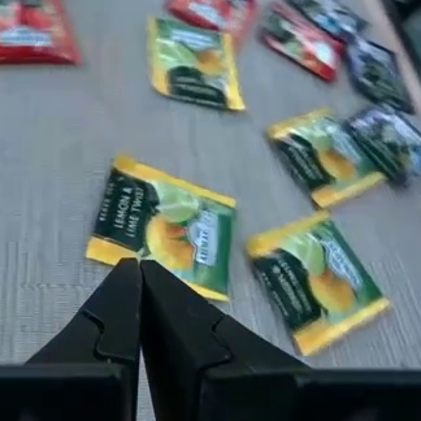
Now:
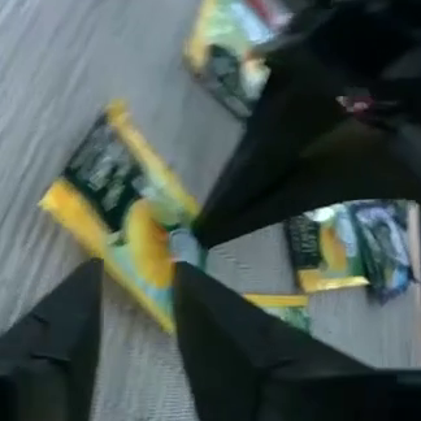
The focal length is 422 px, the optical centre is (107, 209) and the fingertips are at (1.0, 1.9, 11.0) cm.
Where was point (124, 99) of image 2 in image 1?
[122, 151]
